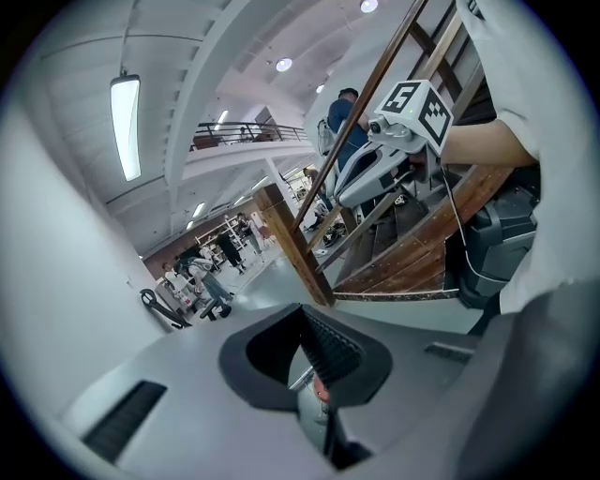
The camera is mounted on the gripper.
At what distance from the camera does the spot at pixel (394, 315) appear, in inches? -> 37.5 in
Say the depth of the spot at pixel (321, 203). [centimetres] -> 387.3 cm
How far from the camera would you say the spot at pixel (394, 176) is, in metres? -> 0.137 m
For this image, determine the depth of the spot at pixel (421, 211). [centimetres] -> 94.9 cm
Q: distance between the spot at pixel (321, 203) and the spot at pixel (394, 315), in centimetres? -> 333.2 cm
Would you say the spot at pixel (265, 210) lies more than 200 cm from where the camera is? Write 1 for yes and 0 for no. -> 0
